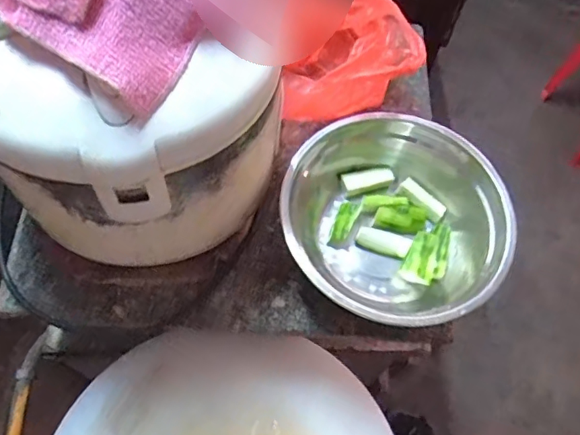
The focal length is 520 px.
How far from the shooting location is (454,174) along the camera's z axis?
61.3 cm

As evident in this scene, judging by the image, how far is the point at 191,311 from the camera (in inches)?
21.23

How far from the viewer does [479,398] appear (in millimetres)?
1326

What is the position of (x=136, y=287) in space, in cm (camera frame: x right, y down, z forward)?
(-15.9, 7.3, 53.9)

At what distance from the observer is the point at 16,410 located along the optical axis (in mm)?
637

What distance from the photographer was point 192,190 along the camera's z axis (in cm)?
41.7

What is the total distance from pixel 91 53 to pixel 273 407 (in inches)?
16.05

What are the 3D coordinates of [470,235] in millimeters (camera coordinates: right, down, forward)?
(208, 20, 601)

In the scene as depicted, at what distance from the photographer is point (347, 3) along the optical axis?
0.70 meters

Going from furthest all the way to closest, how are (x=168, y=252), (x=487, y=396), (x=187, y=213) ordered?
(x=487, y=396) > (x=168, y=252) > (x=187, y=213)

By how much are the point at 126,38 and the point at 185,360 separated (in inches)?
14.92

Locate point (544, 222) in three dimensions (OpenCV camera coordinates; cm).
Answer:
(92.5, 1.8, 189.3)

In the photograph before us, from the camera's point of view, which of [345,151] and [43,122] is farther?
[345,151]

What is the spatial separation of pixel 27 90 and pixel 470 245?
462 mm

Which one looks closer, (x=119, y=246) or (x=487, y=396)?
(x=119, y=246)

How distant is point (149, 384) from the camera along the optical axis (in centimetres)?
57.7

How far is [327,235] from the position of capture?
586 mm

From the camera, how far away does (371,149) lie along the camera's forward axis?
0.61 meters

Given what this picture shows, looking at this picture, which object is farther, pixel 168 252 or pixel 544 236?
pixel 544 236

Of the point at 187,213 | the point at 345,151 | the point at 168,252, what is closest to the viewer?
the point at 187,213

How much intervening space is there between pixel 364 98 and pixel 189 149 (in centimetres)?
32.0

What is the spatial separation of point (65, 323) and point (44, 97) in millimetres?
267

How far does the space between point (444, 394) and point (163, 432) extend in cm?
95.9
